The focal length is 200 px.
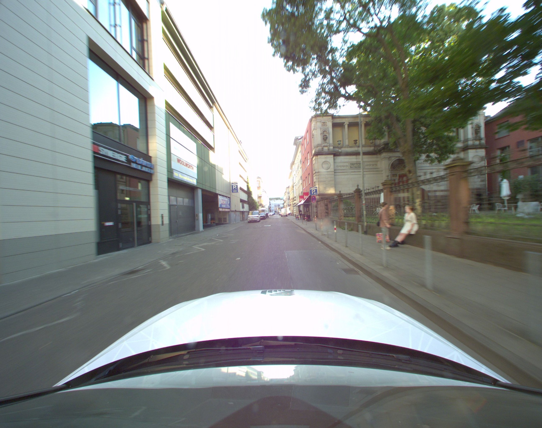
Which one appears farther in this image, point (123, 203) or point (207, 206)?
point (207, 206)

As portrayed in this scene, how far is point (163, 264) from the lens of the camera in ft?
22.0

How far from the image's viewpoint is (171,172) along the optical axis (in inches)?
539

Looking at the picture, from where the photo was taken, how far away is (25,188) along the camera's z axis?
5.53 metres

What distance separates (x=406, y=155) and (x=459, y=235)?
464 centimetres

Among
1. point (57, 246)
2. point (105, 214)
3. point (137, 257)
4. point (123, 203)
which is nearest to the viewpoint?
point (57, 246)

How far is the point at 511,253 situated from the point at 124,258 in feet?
37.0

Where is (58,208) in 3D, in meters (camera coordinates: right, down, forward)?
(-6.76, -0.12, 6.33)

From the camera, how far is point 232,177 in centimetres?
3235

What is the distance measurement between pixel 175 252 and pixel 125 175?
4.59 meters

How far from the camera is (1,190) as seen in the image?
16.8ft

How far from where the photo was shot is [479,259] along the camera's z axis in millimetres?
4794

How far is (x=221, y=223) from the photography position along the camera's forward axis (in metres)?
28.7

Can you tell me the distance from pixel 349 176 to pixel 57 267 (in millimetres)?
25199

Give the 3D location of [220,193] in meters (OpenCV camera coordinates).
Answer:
(-6.82, -2.40, 25.54)

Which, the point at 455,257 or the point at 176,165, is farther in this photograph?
the point at 176,165

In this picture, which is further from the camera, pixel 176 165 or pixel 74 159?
pixel 176 165

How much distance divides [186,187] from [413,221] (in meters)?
16.1

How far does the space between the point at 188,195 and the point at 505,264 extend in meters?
18.1

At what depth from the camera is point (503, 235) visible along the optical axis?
4.72 meters

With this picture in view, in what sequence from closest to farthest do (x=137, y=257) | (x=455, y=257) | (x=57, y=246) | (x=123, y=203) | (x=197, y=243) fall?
(x=455, y=257) → (x=57, y=246) → (x=137, y=257) → (x=123, y=203) → (x=197, y=243)

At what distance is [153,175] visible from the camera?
460 inches

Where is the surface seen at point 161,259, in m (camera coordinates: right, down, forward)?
(-4.30, 1.75, 7.70)
